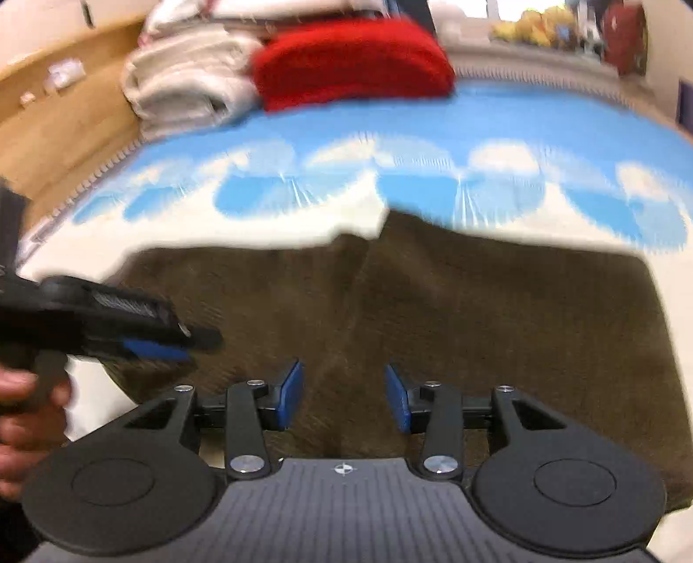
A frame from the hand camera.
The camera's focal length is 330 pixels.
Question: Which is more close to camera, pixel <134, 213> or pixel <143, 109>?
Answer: pixel <134, 213>

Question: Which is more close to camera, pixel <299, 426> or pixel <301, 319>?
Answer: pixel <299, 426>

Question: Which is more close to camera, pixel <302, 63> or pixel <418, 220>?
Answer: pixel <418, 220>

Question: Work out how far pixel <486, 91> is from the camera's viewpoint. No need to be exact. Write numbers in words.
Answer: eighty-seven centimetres

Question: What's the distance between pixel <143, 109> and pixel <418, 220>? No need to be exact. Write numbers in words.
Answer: one hundred twenty-four centimetres

